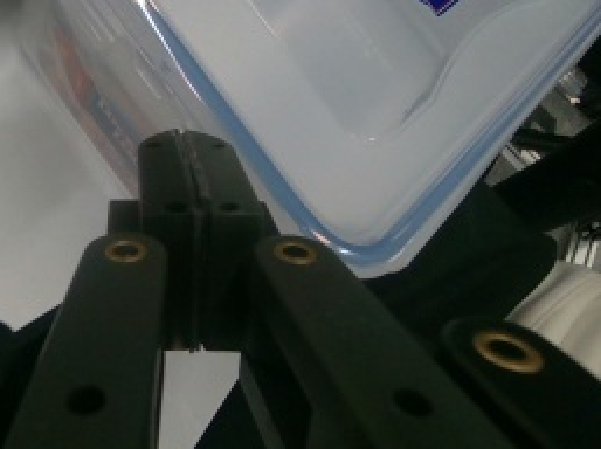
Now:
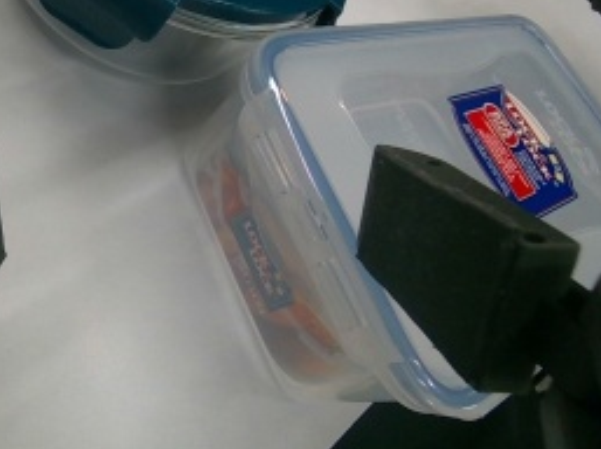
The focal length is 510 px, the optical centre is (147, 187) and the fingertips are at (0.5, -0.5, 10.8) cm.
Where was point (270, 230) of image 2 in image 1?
[116, 100]
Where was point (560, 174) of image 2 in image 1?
out of view
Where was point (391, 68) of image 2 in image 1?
out of view
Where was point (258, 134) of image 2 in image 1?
out of view
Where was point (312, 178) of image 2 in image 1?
[146, 20]
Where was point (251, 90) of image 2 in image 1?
out of view
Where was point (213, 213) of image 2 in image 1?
[67, 99]
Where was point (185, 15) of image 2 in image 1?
out of view
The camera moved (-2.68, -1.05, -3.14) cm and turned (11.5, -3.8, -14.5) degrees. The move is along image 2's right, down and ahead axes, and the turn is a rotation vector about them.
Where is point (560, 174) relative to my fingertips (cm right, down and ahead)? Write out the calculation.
Match in image 1: out of view, so can't triangulate
Depth ≈ 19.8 cm
Right of the camera ≈ 16.2 cm
Down from the camera ≈ -0.5 cm
From the fingertips = (right, down, depth) - fingertips = (16.2, -0.5, 19.8) - (0.5, -0.5, 10.8) = (15.7, 0.0, 9.0) cm
Between the fingers? no
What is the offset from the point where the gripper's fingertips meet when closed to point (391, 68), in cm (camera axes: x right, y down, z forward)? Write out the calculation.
Match in image 1: out of view, so can't triangulate
Depth ≈ 18.4 cm
Right of the camera = (x - centre x) × depth / focal length = (391 - 147) × 18.4 / 510 = 8.8 cm
Down from the camera = (y - centre y) × depth / focal length = (68 - 187) × 18.4 / 510 = -4.3 cm
From the fingertips = (right, down, depth) - fingertips = (8.8, -4.3, 18.4) - (0.5, -0.5, 10.8) = (8.3, -3.8, 7.6) cm
Between the fingers? no
